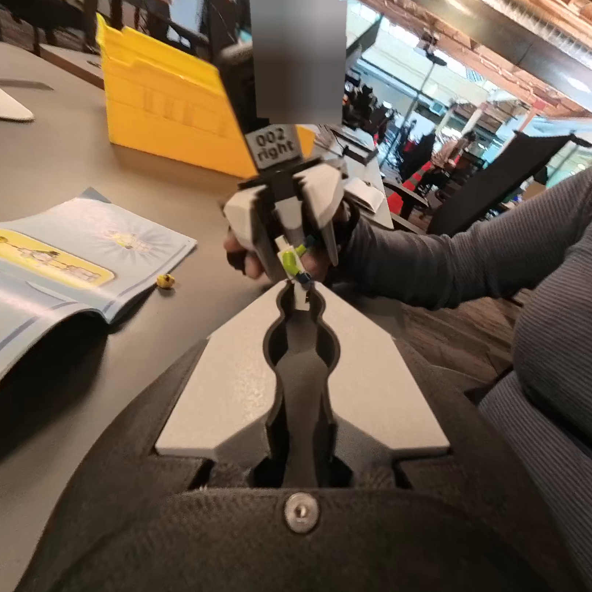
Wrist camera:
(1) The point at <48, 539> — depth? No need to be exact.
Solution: 5 centimeters
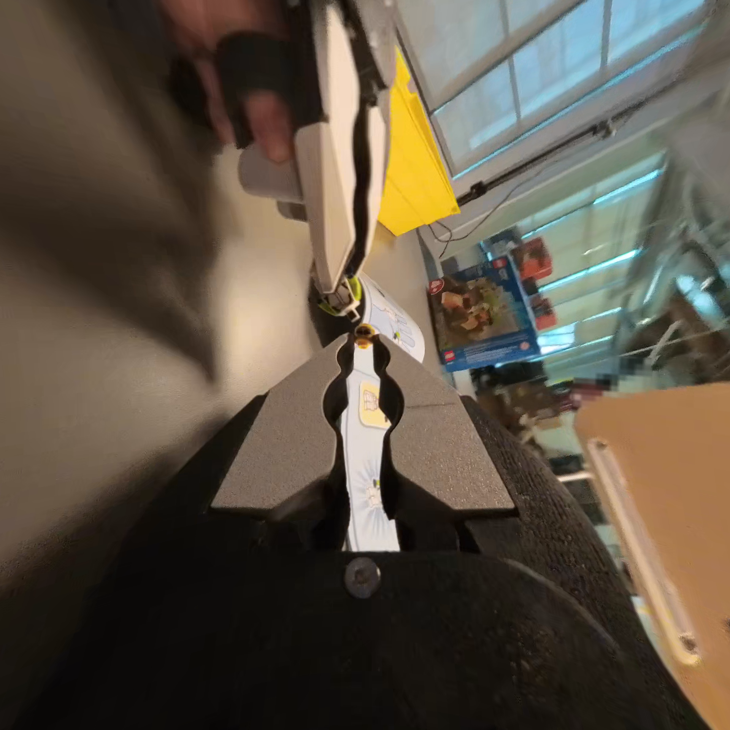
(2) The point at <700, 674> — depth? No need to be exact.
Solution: 28 centimeters
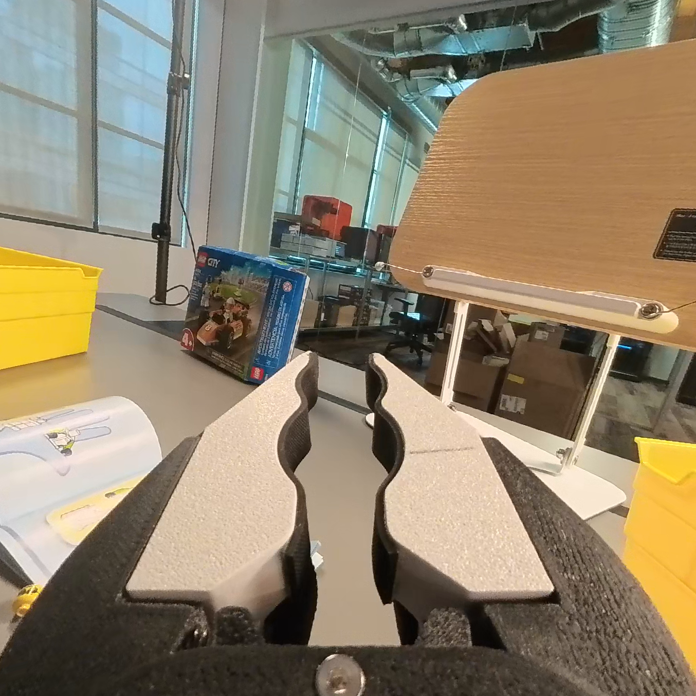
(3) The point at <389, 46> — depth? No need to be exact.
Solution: 385 centimeters
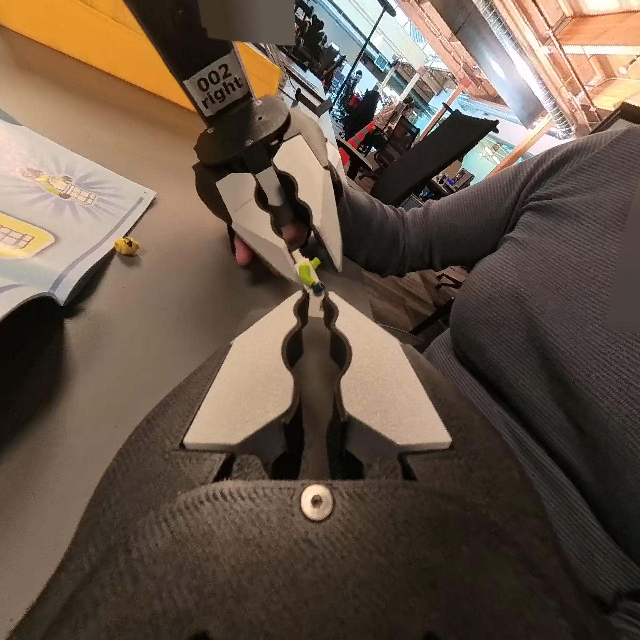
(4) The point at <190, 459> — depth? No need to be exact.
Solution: 6 centimeters
